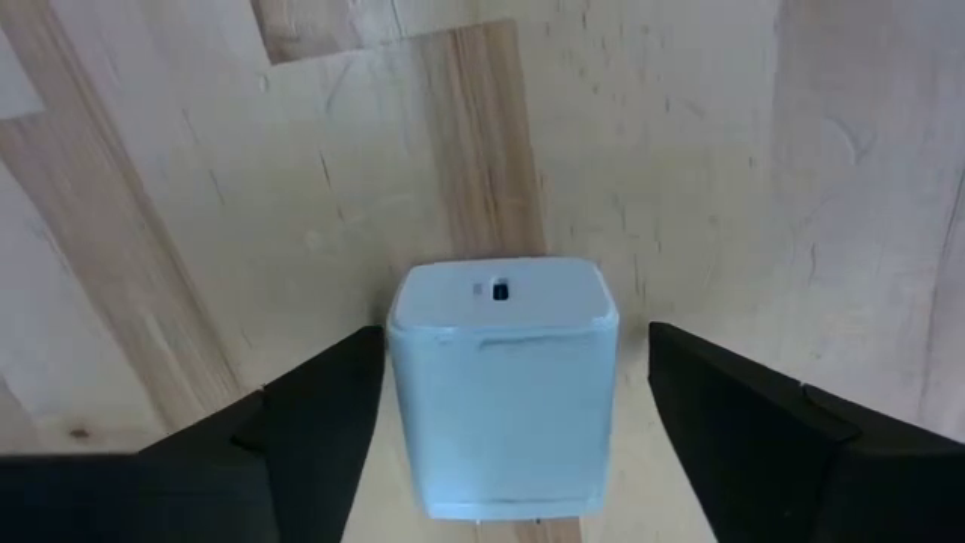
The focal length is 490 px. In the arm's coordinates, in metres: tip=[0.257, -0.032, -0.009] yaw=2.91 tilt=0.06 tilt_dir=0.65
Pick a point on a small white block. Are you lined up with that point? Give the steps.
Small white block: pixel (502, 383)
Going straight down, the gripper lands at: (526, 351)
Offset right in the image ~ -0.006 m
Offset up in the image ~ 0.011 m (measured parallel to the ground, though from here the point appears below the landing spot)
Image right, in the arm's axes = (cos(yaw), sin(yaw)) = (cos(2.91), sin(2.91)) = (-0.973, 0.230)
Image up, in the arm's axes = (-sin(yaw), cos(yaw)) = (-0.230, -0.973)
Move = offset right * image right + offset up * image up = -0.006 * (-0.973, 0.230) + 0.011 * (-0.230, -0.973) = (0.003, -0.012) m
Target = tip + move = (0.257, -0.032) + (0.003, -0.012) = (0.260, -0.044) m
Distance to move = sqrt(0.003**2 + (-0.012)**2) = 0.012 m
Lined up (within 0.02 m)? 0.012 < 0.02, so yes
